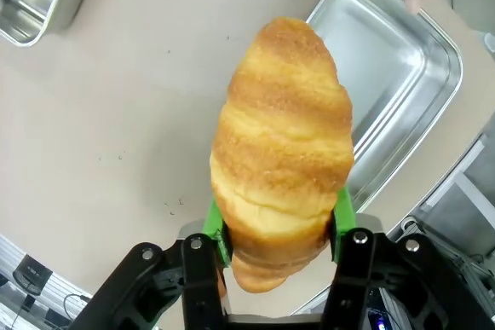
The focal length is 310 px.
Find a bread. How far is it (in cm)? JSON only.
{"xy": [283, 160], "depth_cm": 10.5}
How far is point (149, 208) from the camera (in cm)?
31.0
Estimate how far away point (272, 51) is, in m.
0.104
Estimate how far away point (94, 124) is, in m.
0.270
